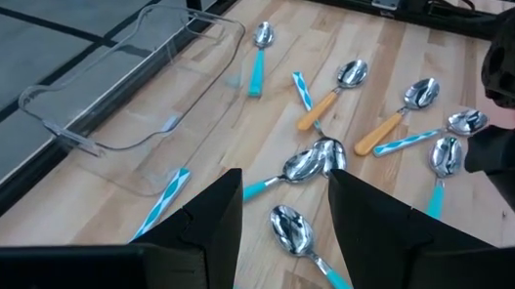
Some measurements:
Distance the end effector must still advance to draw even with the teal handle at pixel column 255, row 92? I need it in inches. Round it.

15 inches

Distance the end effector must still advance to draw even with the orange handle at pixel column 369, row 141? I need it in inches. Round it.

12 inches

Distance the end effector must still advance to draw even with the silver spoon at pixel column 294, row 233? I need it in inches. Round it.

7 inches

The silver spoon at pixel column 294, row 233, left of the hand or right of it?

Right

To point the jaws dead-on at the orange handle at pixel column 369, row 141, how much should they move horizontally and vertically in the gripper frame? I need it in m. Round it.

Right 0.14 meters and down 0.11 meters

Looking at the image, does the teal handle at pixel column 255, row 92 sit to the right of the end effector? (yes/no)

No

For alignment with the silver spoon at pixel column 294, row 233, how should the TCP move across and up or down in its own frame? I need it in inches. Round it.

Right 1 inch and down 6 inches

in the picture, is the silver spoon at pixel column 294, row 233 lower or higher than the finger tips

Lower

